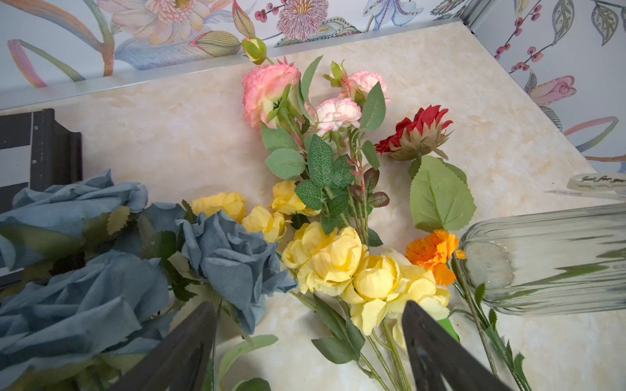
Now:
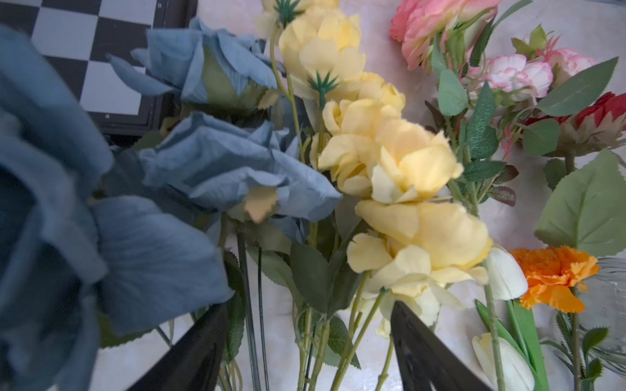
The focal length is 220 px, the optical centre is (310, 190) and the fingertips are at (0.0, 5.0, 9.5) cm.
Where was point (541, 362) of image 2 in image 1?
[453, 331]
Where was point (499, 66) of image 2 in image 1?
[320, 115]
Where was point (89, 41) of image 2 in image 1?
out of view
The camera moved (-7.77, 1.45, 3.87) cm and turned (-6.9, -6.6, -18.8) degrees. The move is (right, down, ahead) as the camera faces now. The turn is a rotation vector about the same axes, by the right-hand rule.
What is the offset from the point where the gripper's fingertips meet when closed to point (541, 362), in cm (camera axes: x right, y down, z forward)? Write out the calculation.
Same point in image 1: (453, 331)
Lens distortion: small
Corrected for the turn = (453, 331) rotated by (6.9, 6.6, 18.8) degrees = (428, 345)
Disparity in x = 428 - 541 = -113 px
Pixels from centre = 428 - 310 = 118 px
Depth = (focal length * move right - pixels from centre * move ahead) / disparity = (220 * (-7.77) - 118 * 3.87) / (-113) = (-1709.4 - 456.66) / (-113) = -2166.06 / (-113) = 19.2 cm
Right of the camera ≈ 20.3 cm
Down from the camera ≈ 14.1 cm
Offset = (right, down, depth) - fingertips = (20.3, 14.1, 19.2) - (0.0, 5.0, 9.5) = (20.3, 9.1, 9.7) cm
Between the fingers? no
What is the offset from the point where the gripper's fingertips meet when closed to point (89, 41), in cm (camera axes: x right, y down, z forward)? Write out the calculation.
Same point in image 1: out of view, so can't triangulate
Estimated depth ≈ 15.6 cm
Right of the camera ≈ -15.7 cm
Down from the camera ≈ -9.9 cm
Offset = (right, down, depth) - fingertips = (-15.7, -9.9, 15.6) - (0.0, 5.0, 9.5) = (-15.7, -14.9, 6.1) cm
Between the fingers? no
